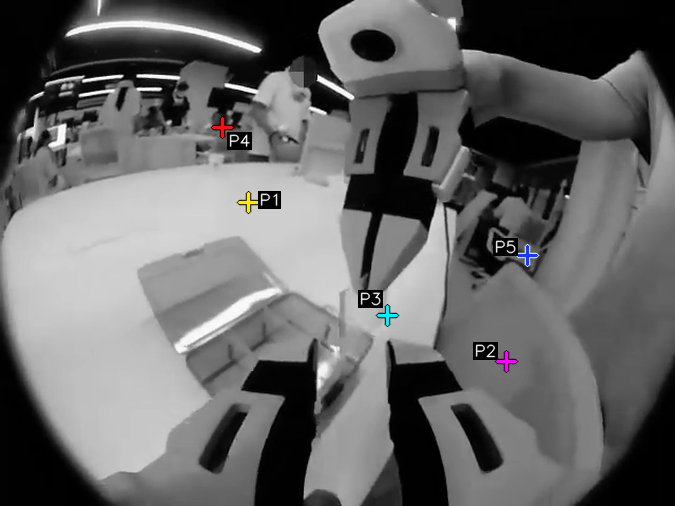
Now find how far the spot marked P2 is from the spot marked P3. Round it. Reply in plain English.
That's roughly 20 cm.

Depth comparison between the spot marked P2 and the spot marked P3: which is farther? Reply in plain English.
The spot marked P3 is the more distant one.

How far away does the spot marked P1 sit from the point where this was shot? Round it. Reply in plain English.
Around 63 cm.

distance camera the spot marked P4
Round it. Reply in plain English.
The depth is 281 cm.

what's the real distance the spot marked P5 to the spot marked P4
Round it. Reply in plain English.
approx 454 cm

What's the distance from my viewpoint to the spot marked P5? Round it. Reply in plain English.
Roughly 184 cm from the viewpoint.

